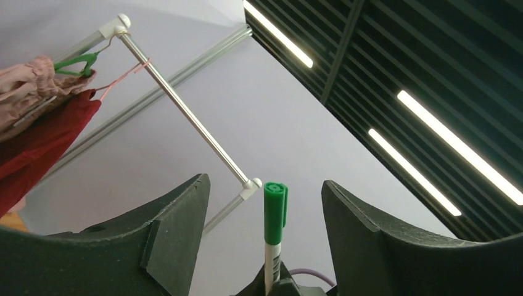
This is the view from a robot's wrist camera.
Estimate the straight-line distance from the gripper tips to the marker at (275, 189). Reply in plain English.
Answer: The distance from the fingertips to the marker at (275, 189) is 1.2 cm.
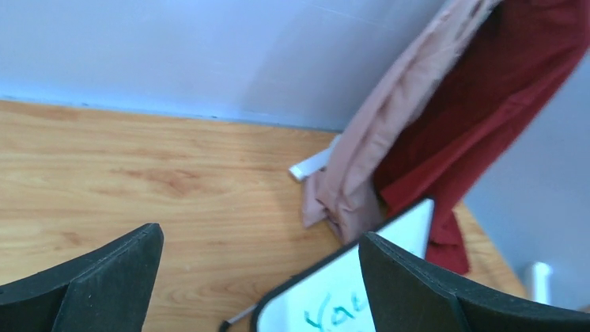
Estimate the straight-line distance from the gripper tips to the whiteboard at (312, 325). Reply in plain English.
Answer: The distance from the fingertips to the whiteboard at (312, 325) is 17.7 cm.
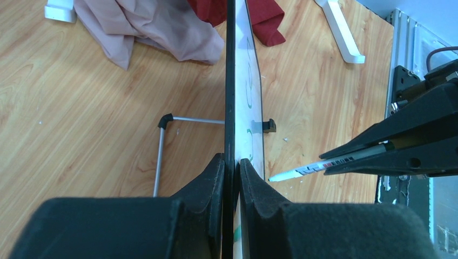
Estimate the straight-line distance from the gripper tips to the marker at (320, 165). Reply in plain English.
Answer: The distance from the fingertips to the marker at (320, 165) is 12.5 cm.
